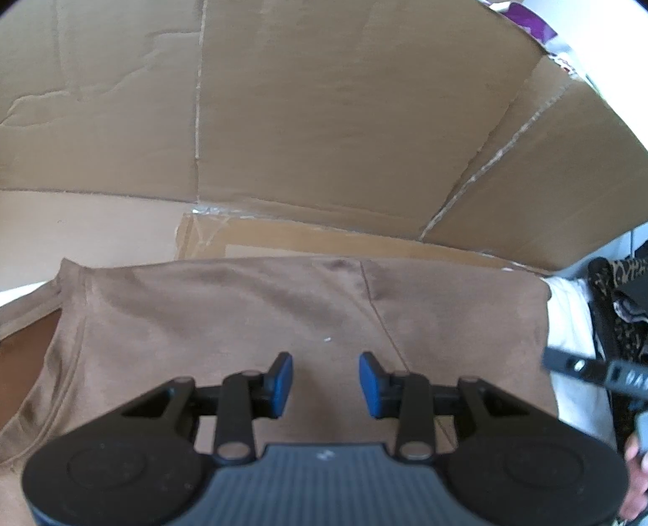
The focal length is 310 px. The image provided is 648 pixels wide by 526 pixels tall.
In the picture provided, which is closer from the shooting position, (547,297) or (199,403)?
(199,403)

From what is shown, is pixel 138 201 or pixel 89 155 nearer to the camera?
pixel 89 155

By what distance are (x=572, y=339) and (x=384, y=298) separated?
242mm

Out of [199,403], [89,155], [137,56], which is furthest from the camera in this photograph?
[89,155]

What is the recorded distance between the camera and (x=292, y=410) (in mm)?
158

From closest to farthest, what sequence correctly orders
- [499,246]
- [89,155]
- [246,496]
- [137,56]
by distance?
[246,496]
[137,56]
[89,155]
[499,246]

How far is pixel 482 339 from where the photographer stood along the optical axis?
221 millimetres

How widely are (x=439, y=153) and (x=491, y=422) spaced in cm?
19.1

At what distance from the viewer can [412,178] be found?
22.8 cm

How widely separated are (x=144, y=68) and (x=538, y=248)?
0.398 meters

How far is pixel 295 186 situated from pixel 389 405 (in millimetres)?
187

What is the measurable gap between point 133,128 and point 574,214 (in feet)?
1.279

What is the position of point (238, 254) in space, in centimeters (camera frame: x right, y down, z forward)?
(-6.7, -0.7, 23.6)

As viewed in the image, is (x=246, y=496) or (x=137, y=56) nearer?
(x=246, y=496)

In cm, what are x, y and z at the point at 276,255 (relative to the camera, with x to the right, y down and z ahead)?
(-3.8, -0.6, 24.5)

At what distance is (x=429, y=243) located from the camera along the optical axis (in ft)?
0.961

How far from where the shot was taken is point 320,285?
0.204 metres

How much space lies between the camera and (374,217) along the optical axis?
266mm

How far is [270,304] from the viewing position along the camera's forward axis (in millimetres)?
188

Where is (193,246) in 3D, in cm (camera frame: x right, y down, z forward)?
(-10.3, -1.4, 22.9)

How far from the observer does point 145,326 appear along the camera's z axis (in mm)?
155

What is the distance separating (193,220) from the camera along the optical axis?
242 mm

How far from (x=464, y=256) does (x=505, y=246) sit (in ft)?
0.169
